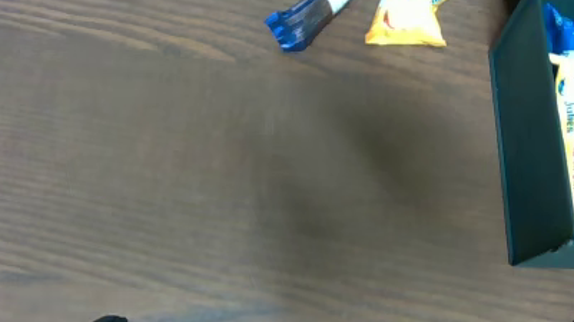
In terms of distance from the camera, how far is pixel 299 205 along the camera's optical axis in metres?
0.332

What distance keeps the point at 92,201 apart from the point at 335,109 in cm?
18.6

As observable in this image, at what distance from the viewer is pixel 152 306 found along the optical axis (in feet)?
1.016

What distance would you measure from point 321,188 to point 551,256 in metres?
0.160

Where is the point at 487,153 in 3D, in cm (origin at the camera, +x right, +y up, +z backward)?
(15.4, 0.6, -34.2)

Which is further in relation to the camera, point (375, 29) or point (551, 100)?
point (375, 29)

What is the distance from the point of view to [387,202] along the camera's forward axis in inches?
13.00

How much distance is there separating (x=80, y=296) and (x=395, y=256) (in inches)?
8.22

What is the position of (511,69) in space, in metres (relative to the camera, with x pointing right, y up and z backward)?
(0.167, 0.068, -0.330)

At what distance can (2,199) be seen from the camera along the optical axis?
0.341m

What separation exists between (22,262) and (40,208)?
1.48 inches

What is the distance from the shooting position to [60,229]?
331 mm

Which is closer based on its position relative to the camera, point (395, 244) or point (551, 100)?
point (551, 100)

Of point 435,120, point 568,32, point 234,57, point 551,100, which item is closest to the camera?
point 551,100

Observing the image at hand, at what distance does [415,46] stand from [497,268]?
0.189m

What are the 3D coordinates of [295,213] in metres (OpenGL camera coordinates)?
(0.007, -0.038, -0.330)

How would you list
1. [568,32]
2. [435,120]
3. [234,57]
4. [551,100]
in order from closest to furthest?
[551,100]
[568,32]
[435,120]
[234,57]

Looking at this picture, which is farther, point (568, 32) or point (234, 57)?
point (234, 57)

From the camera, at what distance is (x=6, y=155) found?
0.354m

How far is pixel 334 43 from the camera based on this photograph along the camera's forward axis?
0.383 meters

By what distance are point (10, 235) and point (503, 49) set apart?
0.380 metres

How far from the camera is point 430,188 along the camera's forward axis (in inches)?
13.10

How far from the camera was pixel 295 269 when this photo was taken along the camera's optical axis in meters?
0.314
